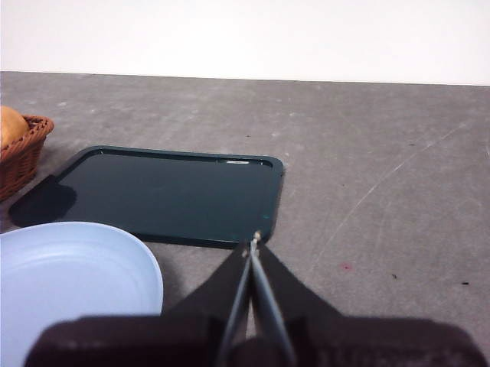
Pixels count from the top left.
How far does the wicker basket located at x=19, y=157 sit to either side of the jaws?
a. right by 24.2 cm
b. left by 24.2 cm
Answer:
b.
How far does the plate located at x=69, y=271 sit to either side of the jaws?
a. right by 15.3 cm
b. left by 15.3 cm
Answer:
b.
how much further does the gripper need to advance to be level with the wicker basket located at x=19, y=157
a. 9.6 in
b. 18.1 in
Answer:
a.
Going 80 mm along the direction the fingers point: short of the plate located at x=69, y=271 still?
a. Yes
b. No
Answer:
a.
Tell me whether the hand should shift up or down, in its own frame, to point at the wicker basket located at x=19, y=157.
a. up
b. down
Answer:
b.
